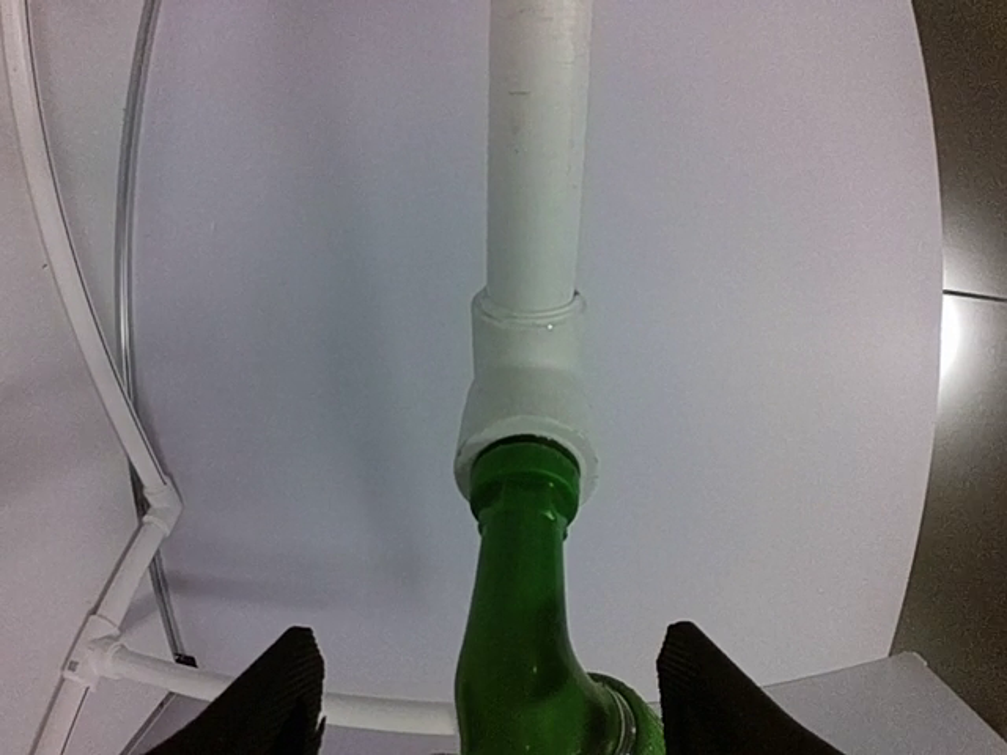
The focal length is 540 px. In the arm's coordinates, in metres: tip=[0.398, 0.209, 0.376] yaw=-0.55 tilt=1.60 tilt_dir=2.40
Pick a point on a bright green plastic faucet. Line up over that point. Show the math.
Bright green plastic faucet: at (526, 699)
Spot straight below the gripper: (504, 649)
Gap right in the picture ≈ 0.012 m
Gap up in the picture ≈ -0.003 m
Picture right, in the arm's axes = (cos(yaw), sin(yaw)) = (cos(-0.55), sin(-0.55)) = (0.853, -0.523)
Picture up, in the arm's axes = (-sin(yaw), cos(yaw)) = (0.523, 0.853)
Move = gap right · picture right + gap up · picture up = 0.012 · (0.853, -0.523) + (-0.003) · (0.523, 0.853) = (0.009, -0.009) m
Target = tip + move = (0.398, 0.209) + (0.009, -0.009) = (0.407, 0.200) m
Length of the move = √(0.009² + (-0.009)²) = 0.013 m
Lined up already (within 0.02 m)? 0.013 < 0.02, so yes
